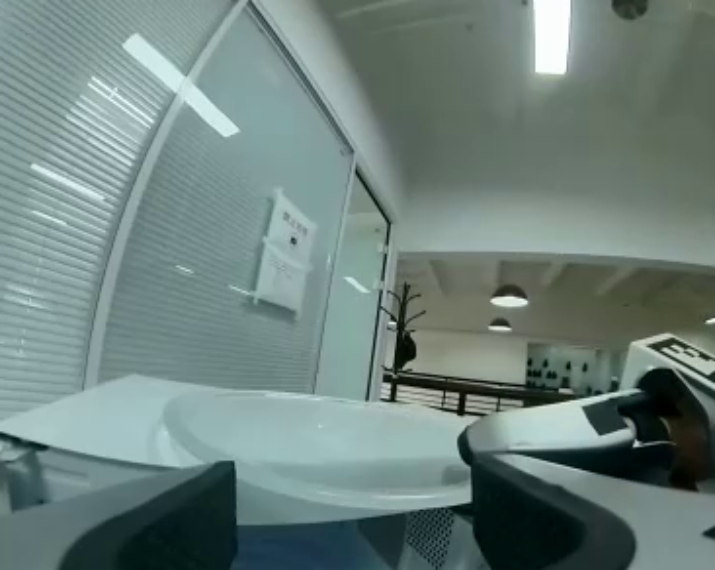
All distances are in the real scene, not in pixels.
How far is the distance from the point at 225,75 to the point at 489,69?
83.33 inches

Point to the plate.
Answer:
(317, 447)

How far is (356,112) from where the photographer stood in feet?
5.94

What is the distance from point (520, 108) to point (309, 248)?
2.34 metres

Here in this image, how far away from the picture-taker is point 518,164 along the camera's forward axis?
7.857 feet

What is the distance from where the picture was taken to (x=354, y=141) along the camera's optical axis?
69.16 inches

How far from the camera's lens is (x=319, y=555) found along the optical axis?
0.28m

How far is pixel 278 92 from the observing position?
114.9cm

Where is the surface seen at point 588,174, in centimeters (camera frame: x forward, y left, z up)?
(213.5, -200.0, 100.9)

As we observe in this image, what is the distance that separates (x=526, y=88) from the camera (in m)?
2.07

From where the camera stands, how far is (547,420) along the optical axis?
4.49 inches

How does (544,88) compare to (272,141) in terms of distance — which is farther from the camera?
(544,88)

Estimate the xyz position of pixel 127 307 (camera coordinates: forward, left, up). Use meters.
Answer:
(0.645, 0.589, -0.046)

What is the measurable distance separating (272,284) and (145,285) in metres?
0.52

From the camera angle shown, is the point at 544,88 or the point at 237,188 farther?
the point at 544,88

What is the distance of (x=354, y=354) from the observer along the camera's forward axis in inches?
77.51

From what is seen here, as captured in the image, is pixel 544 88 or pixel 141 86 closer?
pixel 141 86

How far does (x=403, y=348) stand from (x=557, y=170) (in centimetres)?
206.3
